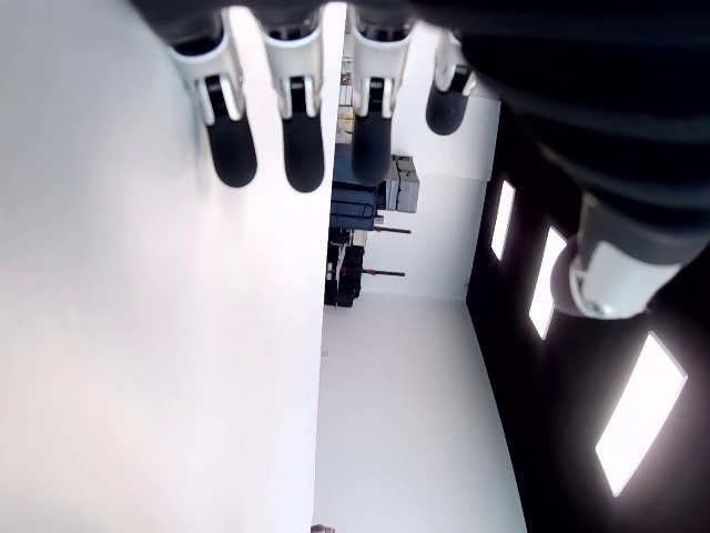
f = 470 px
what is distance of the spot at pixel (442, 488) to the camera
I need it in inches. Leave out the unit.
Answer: 102.5
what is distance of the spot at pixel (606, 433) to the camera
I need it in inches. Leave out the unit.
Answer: 80.1
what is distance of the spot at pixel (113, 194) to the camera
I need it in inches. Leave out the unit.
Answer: 2.9
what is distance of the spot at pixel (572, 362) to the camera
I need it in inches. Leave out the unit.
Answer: 103.9
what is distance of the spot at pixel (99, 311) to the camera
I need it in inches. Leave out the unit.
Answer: 2.9
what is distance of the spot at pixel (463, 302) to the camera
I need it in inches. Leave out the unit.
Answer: 170.7
